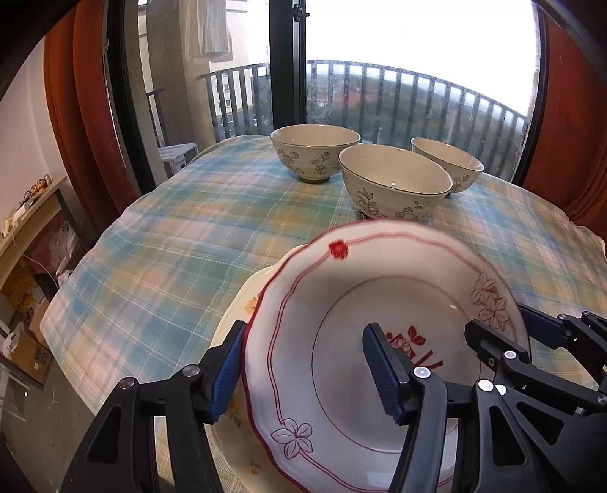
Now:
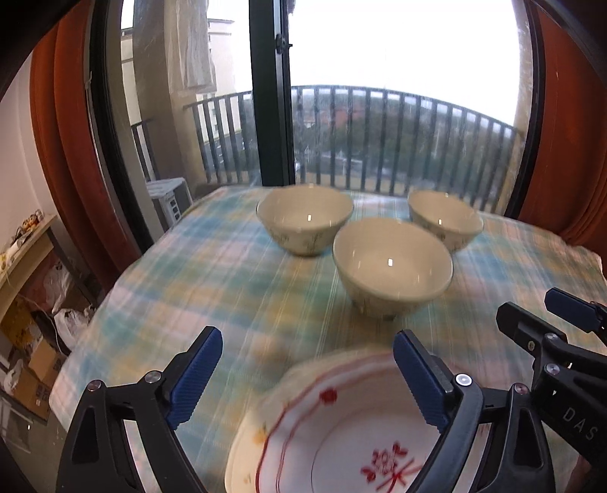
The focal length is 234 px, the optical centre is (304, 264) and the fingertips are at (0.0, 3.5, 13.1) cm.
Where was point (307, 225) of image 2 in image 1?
[317, 145]
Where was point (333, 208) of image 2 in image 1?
[341, 137]
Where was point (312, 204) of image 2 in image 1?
[322, 134]
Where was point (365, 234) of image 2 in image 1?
[370, 154]
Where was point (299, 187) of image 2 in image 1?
[310, 124]
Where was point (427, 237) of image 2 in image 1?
[428, 161]
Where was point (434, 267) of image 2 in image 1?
[434, 180]
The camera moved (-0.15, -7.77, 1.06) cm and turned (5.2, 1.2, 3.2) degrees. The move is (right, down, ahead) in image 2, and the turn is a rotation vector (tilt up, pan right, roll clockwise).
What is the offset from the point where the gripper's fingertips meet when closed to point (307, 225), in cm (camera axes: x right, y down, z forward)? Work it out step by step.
Match in image 1: (317, 145)
Lens distortion: too large to triangulate
Depth ≈ 34.0 cm
Right of the camera = (x − centre x) × depth / focal length = (307 − 304) × 34.0 / 234 = 0.4 cm
Down from the camera = (y − centre y) × depth / focal length = (225 − 264) × 34.0 / 234 = -5.7 cm
Offset = (right, down, depth) − fingertips = (0.4, -5.7, 34.0) − (0.0, 3.5, 13.1) = (0.4, -9.2, 20.9) cm
Would the fingertips close on that exact spot? no
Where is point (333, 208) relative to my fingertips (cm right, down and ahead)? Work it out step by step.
Match in image 1: (341, 137)
Lens distortion: too large to triangulate
Depth ≈ 32.2 cm
Right of the camera ≈ 4.0 cm
Down from the camera ≈ -7.9 cm
Offset = (right, down, depth) − fingertips = (4.0, -7.9, 32.2) − (0.0, 3.5, 13.1) = (4.0, -11.4, 19.1) cm
Would the fingertips close on that exact spot? no
